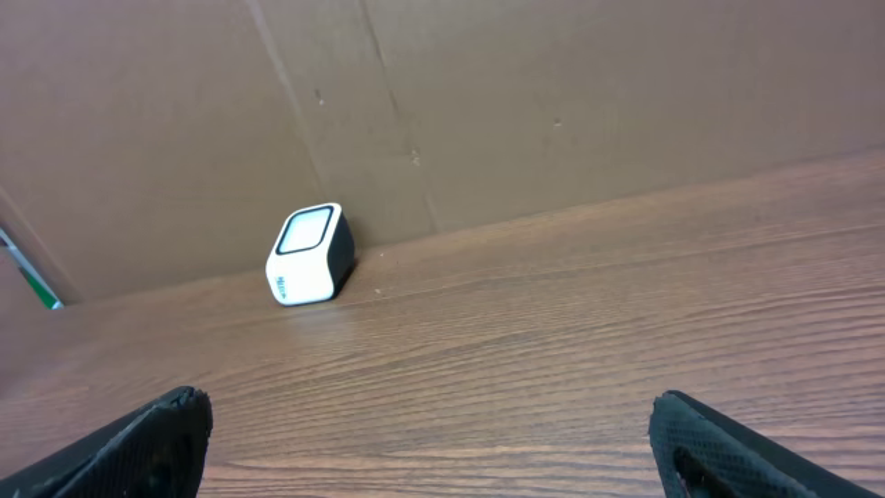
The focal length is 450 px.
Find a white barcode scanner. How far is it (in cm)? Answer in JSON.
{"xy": [309, 267], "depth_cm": 55.5}
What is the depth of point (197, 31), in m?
0.592
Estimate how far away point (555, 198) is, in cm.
61.2
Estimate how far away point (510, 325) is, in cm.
42.0
